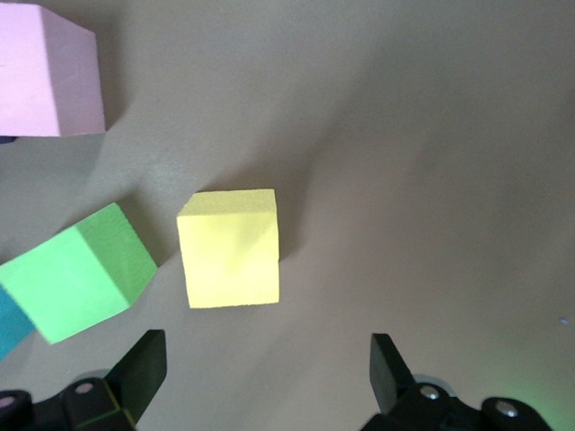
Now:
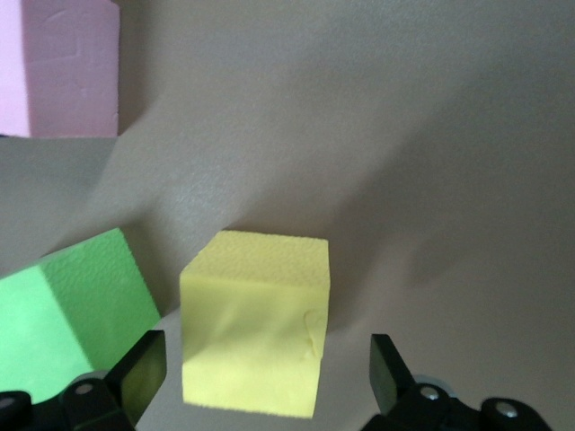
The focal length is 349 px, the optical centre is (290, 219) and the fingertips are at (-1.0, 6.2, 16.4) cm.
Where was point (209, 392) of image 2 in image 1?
[207, 297]
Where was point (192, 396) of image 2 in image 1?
[195, 302]
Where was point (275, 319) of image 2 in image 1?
[244, 237]
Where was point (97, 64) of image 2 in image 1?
[87, 79]
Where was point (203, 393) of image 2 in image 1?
[203, 299]
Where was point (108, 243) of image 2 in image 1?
[111, 213]
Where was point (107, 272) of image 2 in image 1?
[116, 233]
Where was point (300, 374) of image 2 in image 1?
[266, 272]
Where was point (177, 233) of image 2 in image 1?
[161, 200]
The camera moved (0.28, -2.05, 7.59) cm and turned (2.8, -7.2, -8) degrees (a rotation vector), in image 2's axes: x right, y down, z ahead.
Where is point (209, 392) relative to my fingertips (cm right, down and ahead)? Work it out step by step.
In image 1: (207, 297)
Lens distortion: small
Corrected for the turn = (207, 297) rotated by (-2.8, 7.2, 8) degrees = (240, 304)
Parallax in y = 304 - 392 = -88 px
Pixels from centre = 304 - 219 = 85 px
Depth = (focal length * move down - pixels from centre * move ahead) / parallax = (349 * (-2.05) - 85 * 7.59) / (-88) = (-715.45 - 645.15) / (-88) = -1360.6 / (-88) = 15.5 cm
Right of the camera = (x - centre x) * depth / focal length = (209 - 290) * 15.5 / 349 = -3.6 cm
Down from the camera = (y - centre y) * depth / focal length = (392 - 219) * 15.5 / 349 = 7.7 cm
From the fingertips = (right, down, depth) - fingertips = (-3.6, 7.7, 15.5) - (-1.0, 6.2, 16.4) = (-2.6, 1.5, -0.9) cm
Would closing now pinch that exact spot? maybe
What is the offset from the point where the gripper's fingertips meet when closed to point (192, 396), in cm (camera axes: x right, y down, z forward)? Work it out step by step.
In image 1: (195, 302)
Lens distortion: small
Corrected for the turn = (195, 302) rotated by (-2.8, 7.2, 8) degrees = (228, 307)
Parallax in y = 307 - 396 = -89 px
Pixels from centre = 307 - 219 = 88 px
Depth = (focal length * move down - pixels from centre * move ahead) / parallax = (349 * (-2.05) - 88 * 7.59) / (-89) = (-715.45 - 667.92) / (-89) = -1383.37 / (-89) = 15.5 cm
Right of the camera = (x - centre x) * depth / focal length = (192 - 290) * 15.5 / 349 = -4.4 cm
Down from the camera = (y - centre y) * depth / focal length = (396 - 219) * 15.5 / 349 = 7.9 cm
From the fingertips = (right, down, depth) - fingertips = (-4.4, 7.9, 15.5) - (-1.0, 6.2, 16.4) = (-3.4, 1.7, -0.9) cm
Would closing now pinch that exact spot? maybe
